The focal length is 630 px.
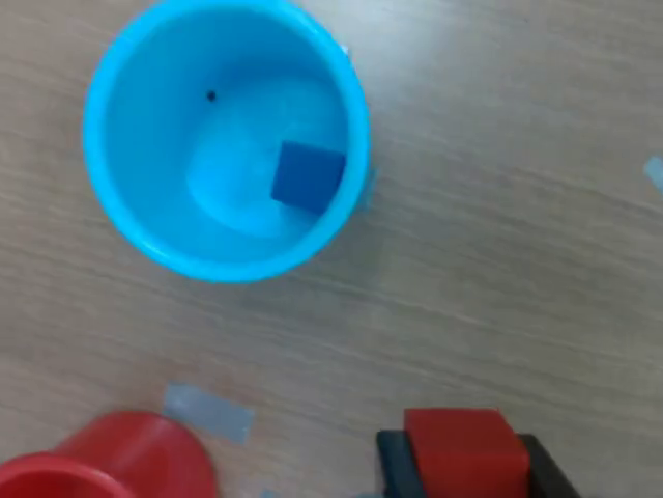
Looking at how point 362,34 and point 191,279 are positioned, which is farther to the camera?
point 191,279

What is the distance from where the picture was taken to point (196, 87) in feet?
0.88

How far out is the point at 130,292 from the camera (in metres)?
0.31

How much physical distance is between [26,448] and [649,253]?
309 millimetres

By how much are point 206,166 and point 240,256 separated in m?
0.07

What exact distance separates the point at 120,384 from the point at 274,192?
0.13m

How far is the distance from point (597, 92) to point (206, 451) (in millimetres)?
241

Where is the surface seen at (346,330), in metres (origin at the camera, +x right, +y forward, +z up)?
(0.007, 0.293, -0.037)

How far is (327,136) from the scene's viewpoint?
27.6cm

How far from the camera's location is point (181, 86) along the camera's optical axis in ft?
0.85

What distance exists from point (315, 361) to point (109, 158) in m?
0.13

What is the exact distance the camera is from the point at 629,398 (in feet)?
0.92

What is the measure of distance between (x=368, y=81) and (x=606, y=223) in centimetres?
11.9

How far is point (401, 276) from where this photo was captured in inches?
11.29

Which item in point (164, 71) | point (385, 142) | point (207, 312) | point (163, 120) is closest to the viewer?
point (164, 71)

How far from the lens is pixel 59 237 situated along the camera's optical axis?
0.31m

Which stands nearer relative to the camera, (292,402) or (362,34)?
(362,34)

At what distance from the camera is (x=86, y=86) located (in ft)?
0.97

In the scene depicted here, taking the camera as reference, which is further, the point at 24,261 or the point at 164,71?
the point at 24,261

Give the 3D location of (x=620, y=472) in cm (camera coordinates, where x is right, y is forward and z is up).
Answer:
(12.8, 28.3, -9.8)

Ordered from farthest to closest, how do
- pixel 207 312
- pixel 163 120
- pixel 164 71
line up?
pixel 207 312, pixel 163 120, pixel 164 71

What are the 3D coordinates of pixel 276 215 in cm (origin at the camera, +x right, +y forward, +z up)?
(-2.4, 28.3, 1.6)

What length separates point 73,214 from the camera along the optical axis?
0.30m
